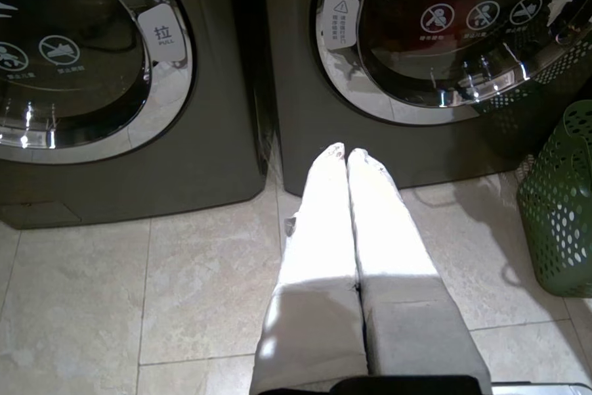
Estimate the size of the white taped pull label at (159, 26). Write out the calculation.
Real size ≈ 8.8 cm
Endpoints: (153, 8), (172, 61)
Size in the image = √((172 - 153)² + (61 - 8)²) = 56 px
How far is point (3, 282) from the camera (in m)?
1.06
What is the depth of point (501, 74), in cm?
82.1
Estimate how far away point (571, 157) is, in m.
0.85
